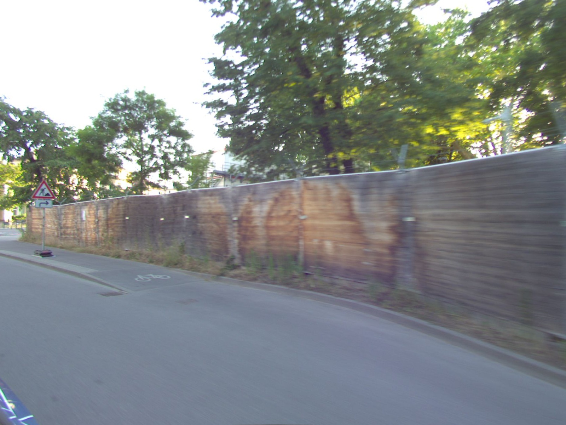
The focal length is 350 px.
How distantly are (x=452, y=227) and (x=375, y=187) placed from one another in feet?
5.29

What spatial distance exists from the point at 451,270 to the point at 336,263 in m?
2.41

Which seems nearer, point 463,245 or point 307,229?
point 463,245

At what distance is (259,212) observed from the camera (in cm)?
872

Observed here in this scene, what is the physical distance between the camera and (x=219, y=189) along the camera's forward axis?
32.2ft

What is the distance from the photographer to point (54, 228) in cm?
1894

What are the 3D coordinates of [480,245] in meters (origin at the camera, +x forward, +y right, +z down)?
(4.84, 2.68, 0.44)

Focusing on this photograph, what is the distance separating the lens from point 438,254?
5.54 metres

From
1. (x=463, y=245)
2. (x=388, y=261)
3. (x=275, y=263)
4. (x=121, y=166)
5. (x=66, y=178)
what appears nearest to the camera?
(x=463, y=245)

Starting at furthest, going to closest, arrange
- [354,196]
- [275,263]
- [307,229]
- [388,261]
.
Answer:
[275,263]
[307,229]
[354,196]
[388,261]

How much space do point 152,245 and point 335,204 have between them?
781cm

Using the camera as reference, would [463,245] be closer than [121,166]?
Yes

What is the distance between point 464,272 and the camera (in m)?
5.12

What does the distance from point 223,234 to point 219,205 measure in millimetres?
805

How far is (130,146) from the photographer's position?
1499 centimetres

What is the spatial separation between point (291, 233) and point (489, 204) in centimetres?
418

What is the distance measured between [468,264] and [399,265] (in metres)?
1.37

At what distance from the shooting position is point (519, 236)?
172 inches

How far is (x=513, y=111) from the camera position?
575 cm

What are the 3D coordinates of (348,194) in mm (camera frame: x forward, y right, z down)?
(6912, 1275, -343)

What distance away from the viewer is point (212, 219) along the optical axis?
33.3 feet

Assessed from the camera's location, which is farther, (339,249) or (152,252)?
(152,252)

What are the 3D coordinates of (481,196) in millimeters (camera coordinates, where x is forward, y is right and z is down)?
(4848, 2696, -208)
